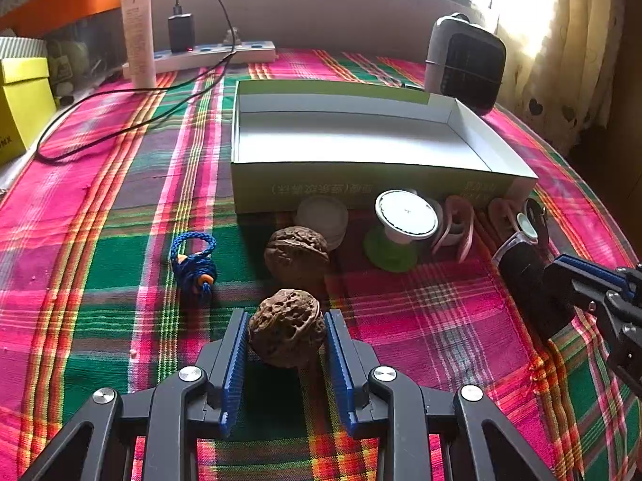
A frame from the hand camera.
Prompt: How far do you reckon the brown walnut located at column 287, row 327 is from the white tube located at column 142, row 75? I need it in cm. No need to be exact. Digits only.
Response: 37

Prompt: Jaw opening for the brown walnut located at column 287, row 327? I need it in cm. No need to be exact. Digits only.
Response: 3

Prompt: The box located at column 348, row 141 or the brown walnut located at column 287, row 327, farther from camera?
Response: box

